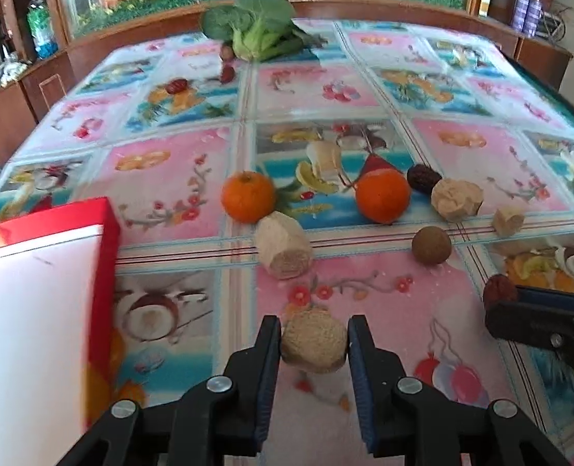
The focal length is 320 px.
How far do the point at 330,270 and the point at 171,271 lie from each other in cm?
9.0

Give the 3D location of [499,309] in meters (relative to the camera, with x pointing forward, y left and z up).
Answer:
(0.117, -0.095, -0.034)

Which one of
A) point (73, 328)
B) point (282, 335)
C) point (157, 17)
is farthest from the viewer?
point (157, 17)

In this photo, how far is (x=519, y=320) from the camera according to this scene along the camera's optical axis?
106 mm

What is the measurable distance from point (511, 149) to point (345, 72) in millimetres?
212

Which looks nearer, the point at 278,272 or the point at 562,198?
the point at 278,272

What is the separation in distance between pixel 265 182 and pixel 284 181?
0.035 meters

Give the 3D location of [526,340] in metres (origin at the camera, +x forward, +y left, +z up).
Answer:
(0.102, -0.101, -0.045)

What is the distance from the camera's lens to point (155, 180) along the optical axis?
0.229 m

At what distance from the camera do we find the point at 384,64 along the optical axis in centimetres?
37.7

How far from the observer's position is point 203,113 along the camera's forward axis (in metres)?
0.291

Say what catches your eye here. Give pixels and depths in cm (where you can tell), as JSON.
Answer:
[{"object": "pale round chunk", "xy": [313, 340], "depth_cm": 10.6}, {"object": "red box", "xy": [4, 318]}]

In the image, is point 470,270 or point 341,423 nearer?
point 341,423

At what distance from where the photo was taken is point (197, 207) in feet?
0.681

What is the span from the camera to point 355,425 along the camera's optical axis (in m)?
0.115

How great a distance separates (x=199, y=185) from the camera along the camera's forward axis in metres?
0.222

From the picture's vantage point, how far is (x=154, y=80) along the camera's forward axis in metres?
0.373

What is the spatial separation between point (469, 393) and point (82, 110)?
480mm
